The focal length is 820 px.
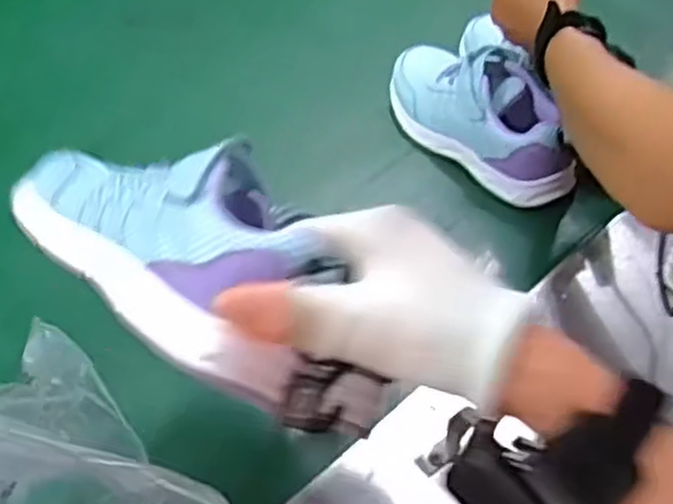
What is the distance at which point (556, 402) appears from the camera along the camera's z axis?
12.27 inches

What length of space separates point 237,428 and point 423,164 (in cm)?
30.6

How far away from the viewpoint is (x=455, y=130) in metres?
0.701

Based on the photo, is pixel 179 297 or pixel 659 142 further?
pixel 659 142

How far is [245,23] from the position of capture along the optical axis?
37.91 inches

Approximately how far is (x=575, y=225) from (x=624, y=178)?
0.688ft

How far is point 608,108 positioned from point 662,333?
169mm

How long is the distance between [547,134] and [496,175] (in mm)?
57

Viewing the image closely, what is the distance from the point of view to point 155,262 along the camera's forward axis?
35.4 centimetres

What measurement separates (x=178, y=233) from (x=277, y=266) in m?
0.050

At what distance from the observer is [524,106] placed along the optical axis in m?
0.694

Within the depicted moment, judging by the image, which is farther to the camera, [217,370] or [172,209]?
[172,209]

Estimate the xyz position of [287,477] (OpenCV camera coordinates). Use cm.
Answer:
(-3.2, 14.9, 54.2)

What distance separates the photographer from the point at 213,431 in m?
0.552

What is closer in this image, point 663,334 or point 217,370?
point 217,370

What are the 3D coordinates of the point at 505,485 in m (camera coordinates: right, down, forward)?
(0.072, 0.098, 0.345)

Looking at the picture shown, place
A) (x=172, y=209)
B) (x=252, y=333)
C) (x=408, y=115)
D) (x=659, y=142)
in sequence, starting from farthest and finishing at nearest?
(x=408, y=115)
(x=659, y=142)
(x=172, y=209)
(x=252, y=333)

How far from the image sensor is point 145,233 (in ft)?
1.207

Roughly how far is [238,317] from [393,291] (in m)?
0.062

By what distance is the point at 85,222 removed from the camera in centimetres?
38.8

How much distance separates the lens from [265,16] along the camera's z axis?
0.970 meters

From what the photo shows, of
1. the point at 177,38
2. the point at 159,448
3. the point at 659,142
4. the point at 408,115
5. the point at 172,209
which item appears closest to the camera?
the point at 172,209

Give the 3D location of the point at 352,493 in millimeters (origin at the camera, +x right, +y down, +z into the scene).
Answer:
(9, 144, 490)
